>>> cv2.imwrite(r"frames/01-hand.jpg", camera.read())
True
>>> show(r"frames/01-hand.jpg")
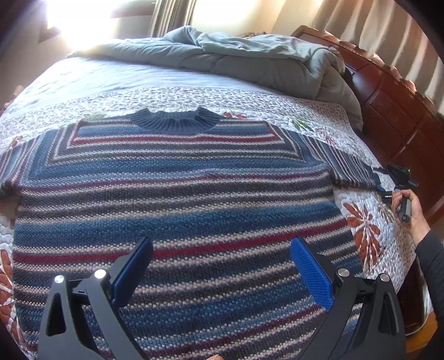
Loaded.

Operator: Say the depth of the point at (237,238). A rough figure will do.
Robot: Somewhere near 7 inches.
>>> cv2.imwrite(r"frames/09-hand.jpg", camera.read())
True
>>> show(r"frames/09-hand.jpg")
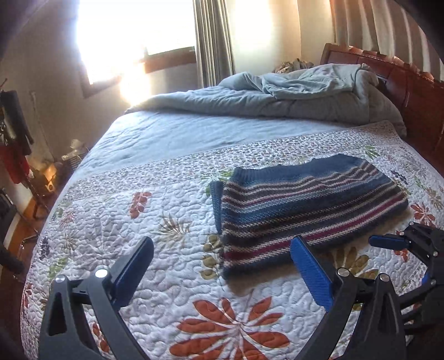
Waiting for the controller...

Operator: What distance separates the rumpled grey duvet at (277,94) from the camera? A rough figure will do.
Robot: Roughly 29 inches.
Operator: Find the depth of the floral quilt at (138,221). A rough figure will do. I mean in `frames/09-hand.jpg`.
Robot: I'd estimate 14 inches.
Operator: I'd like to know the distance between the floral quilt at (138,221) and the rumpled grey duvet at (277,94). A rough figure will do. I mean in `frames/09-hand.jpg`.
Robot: My estimate is 33 inches.
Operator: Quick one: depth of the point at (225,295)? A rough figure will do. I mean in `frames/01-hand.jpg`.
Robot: 6 inches from the camera.
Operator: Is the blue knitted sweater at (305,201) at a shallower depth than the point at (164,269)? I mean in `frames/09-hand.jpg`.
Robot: no
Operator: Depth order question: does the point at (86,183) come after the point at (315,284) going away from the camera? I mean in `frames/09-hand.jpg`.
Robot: yes
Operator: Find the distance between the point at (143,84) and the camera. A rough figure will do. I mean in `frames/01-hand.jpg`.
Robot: Around 18 inches.
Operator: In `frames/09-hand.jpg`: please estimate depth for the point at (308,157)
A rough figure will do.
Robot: Approximately 20 inches.
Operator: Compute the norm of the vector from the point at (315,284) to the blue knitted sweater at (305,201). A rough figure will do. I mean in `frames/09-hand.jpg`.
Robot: Best guess: 10 inches.
